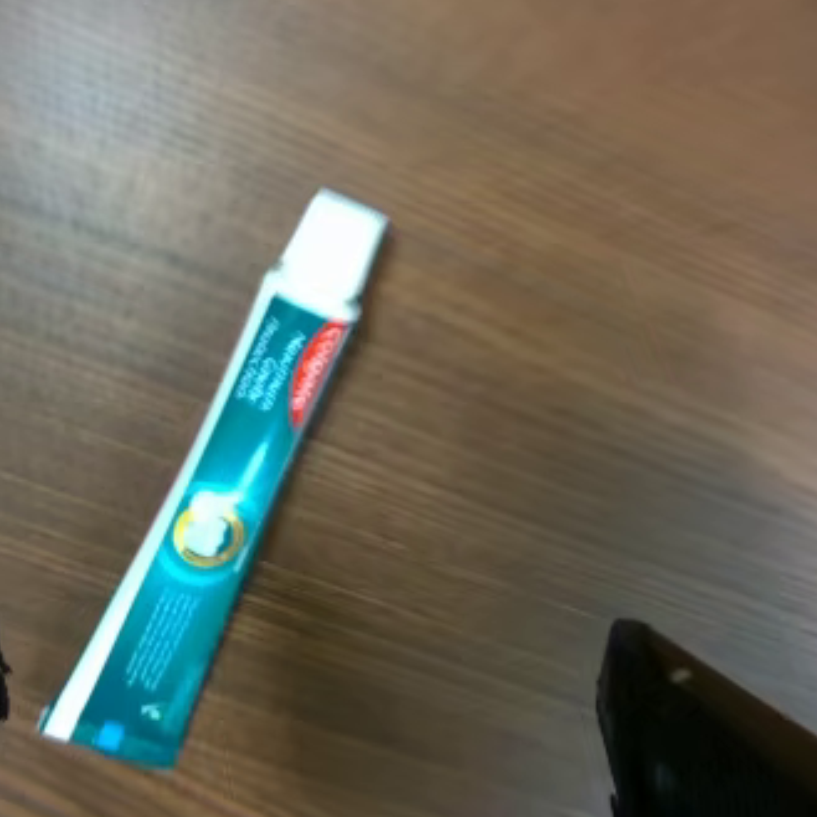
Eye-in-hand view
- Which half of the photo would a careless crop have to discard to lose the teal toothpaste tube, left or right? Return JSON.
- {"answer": "left"}
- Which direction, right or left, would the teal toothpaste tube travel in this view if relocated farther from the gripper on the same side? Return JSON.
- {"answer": "left"}
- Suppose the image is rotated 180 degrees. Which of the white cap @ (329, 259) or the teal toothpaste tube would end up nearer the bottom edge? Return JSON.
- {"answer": "the white cap"}
